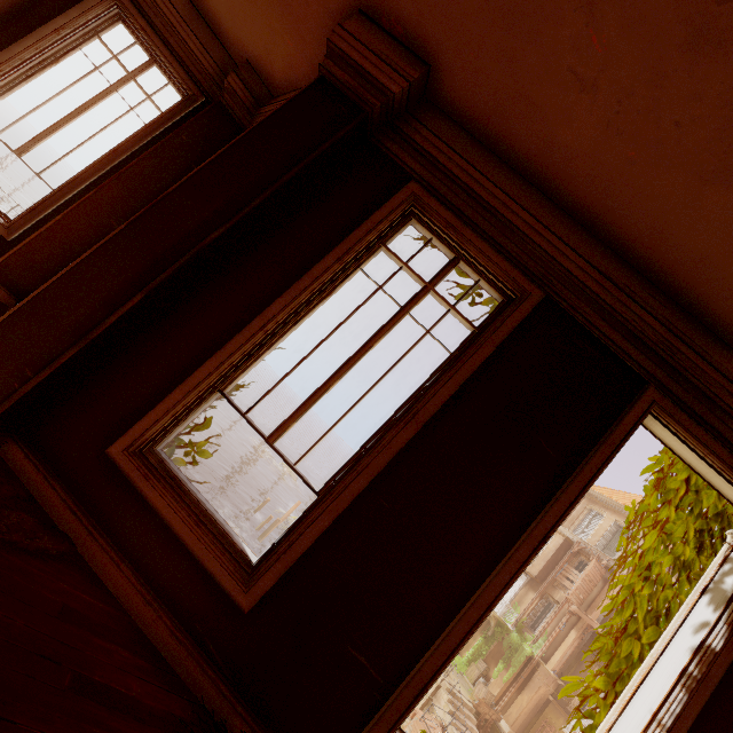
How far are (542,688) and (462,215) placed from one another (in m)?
31.3

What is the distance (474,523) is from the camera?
232 cm

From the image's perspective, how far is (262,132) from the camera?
261cm

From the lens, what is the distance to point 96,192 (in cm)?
409

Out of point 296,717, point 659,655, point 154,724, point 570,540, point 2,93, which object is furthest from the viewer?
point 570,540

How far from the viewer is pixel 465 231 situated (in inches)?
106

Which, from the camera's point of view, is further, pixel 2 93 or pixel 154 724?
pixel 2 93

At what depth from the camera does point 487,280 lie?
9.05ft

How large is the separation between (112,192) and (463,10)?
3966mm

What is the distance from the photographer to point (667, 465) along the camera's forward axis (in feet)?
11.2

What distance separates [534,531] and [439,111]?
3093 millimetres

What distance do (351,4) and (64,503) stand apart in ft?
13.0

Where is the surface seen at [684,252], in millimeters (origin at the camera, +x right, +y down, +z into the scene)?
(1977, -709, 2279)

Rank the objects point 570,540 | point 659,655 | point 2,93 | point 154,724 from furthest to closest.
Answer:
point 570,540
point 2,93
point 659,655
point 154,724

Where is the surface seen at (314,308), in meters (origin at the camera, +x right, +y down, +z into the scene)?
(-0.38, -0.42, 2.69)

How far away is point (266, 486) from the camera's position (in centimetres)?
5778

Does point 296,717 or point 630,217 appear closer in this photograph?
point 296,717

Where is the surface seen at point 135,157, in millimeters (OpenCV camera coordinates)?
(-2804, -2540, 4453)

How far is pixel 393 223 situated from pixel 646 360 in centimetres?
203

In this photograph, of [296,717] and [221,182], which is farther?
[221,182]

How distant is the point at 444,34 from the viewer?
2396 millimetres

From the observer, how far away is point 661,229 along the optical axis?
7.48ft

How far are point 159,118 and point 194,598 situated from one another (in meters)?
5.14
